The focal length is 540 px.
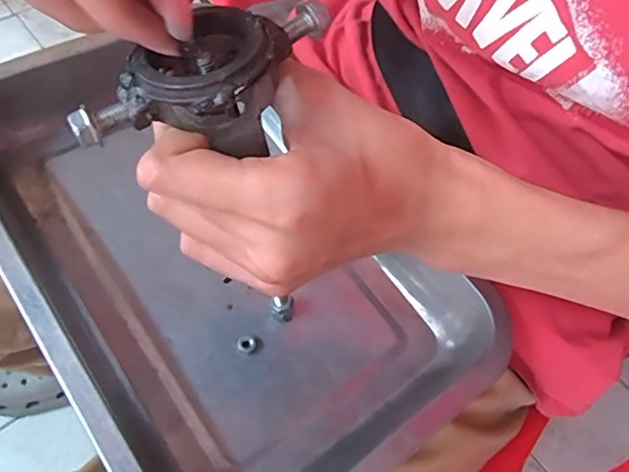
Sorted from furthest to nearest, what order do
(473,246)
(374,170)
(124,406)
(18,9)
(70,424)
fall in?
(18,9) > (70,424) > (124,406) > (473,246) > (374,170)

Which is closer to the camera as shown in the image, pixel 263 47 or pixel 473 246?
pixel 263 47

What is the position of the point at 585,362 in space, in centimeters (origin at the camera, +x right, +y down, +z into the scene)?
(16.1, 7.5, 32.5)

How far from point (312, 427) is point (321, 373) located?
0.030 meters

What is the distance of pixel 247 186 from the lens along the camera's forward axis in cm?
16.8

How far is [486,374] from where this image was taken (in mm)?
279

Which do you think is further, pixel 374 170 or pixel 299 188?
pixel 374 170

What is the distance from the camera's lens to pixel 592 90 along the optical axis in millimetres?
234

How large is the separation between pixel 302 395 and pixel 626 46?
22.2 centimetres

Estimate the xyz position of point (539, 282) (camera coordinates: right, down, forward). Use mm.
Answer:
(95, 19, 231)

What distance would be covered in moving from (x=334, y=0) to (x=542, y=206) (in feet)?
0.976

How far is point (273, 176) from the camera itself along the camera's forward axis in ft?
0.555

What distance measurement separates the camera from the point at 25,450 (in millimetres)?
780

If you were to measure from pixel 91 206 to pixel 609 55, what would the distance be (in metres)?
0.286

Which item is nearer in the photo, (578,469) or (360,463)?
(360,463)

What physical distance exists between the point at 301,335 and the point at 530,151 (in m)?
0.162

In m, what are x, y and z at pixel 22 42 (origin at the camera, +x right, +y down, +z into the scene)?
(-0.648, -0.427, 1.196)

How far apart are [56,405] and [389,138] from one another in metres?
0.760

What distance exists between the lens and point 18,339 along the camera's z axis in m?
0.386

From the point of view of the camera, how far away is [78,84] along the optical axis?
13.74 inches

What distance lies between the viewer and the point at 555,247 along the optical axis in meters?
0.217

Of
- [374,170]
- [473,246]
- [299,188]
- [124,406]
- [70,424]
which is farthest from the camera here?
[70,424]

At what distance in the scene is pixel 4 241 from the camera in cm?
26.8
